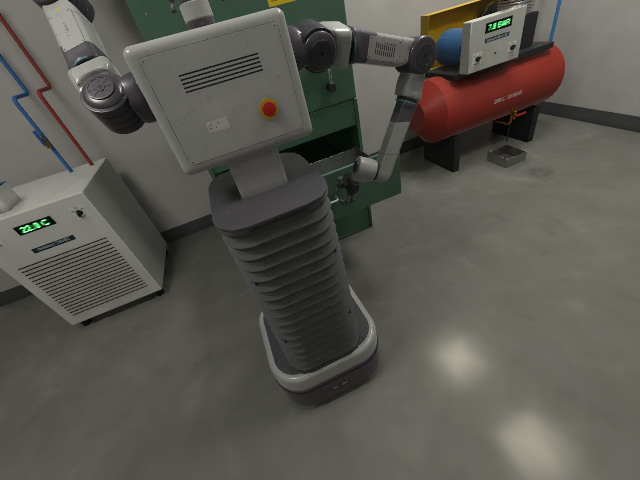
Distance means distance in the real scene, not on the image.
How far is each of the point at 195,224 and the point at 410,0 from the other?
2.538 m

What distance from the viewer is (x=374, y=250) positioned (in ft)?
6.427

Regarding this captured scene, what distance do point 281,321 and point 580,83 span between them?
3.429 m

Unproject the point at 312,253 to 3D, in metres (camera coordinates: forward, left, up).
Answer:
(0.825, 0.021, -0.038)

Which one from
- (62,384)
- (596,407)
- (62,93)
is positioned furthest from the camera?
(62,93)

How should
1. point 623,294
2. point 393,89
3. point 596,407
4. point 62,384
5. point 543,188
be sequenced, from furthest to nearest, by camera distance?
point 393,89
point 543,188
point 62,384
point 623,294
point 596,407

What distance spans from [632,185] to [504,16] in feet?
4.563

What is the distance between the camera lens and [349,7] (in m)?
2.149

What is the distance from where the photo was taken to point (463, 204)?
2.138m

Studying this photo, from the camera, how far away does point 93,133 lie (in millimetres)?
2005

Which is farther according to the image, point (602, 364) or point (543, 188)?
point (543, 188)

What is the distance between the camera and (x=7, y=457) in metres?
1.387

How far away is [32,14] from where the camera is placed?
64.05 inches

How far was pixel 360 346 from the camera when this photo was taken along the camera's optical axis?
1.166m

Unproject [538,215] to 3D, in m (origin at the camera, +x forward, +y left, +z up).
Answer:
(1.886, -1.419, 0.159)

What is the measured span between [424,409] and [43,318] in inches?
104.61

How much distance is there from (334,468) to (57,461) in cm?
128.2

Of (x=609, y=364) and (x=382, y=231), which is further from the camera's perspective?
(x=382, y=231)

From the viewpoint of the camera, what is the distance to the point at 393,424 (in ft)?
3.791

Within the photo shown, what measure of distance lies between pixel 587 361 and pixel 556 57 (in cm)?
232.6

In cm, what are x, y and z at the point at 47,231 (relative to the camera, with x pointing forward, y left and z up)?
(157.9, 148.2, 4.6)

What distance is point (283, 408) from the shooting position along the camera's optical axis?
1292mm
